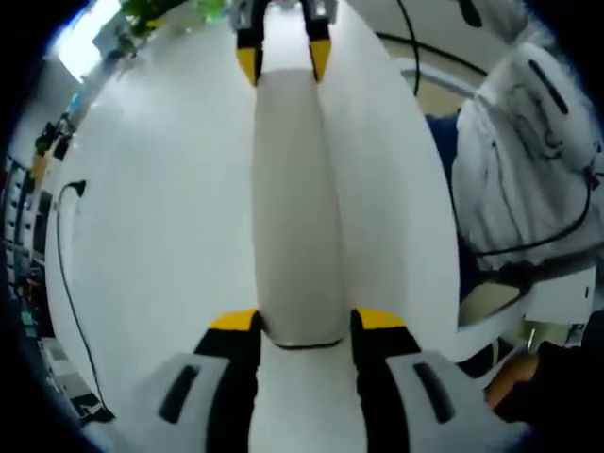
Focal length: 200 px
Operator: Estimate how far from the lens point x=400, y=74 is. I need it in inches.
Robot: 7.5
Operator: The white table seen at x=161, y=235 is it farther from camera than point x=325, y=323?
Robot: yes
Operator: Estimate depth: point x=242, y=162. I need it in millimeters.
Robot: 167
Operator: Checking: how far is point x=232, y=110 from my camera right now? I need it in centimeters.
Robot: 18.4
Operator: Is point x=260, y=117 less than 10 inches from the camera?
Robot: yes
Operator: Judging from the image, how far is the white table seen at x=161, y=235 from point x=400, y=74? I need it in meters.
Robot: 0.351
